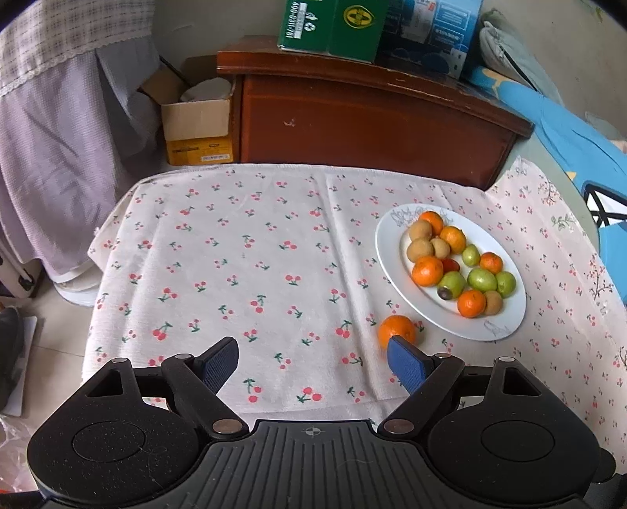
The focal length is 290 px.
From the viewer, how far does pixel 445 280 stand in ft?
0.879

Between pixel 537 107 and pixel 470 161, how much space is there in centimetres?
17.5

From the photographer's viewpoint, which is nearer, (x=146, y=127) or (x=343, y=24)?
(x=343, y=24)

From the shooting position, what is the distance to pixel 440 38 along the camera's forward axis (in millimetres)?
403

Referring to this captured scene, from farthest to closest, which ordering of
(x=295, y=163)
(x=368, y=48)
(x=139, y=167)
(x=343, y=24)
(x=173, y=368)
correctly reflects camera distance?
1. (x=139, y=167)
2. (x=295, y=163)
3. (x=368, y=48)
4. (x=343, y=24)
5. (x=173, y=368)

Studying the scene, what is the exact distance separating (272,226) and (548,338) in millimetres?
360

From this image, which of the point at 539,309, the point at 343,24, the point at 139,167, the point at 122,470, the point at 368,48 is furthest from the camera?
the point at 139,167

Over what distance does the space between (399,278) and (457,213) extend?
17.5 centimetres

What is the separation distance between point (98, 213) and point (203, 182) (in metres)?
0.255

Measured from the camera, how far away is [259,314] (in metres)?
0.242

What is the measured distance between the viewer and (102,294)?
0.728 feet

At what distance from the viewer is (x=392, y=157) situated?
40.5cm

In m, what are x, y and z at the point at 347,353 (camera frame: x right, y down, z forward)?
(0.028, 0.068, 0.230)

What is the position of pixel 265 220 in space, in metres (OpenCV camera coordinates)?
(-0.054, -0.057, 0.322)

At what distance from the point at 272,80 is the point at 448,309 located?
0.327 meters

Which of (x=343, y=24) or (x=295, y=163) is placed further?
(x=295, y=163)

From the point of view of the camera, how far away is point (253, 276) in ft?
0.880

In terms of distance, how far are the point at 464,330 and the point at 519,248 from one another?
9.42 inches

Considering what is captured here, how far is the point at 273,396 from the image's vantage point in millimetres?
198

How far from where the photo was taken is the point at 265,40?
0.387 m

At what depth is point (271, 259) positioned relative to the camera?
0.933 feet

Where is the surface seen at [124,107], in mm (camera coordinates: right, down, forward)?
(-297, -257, 333)
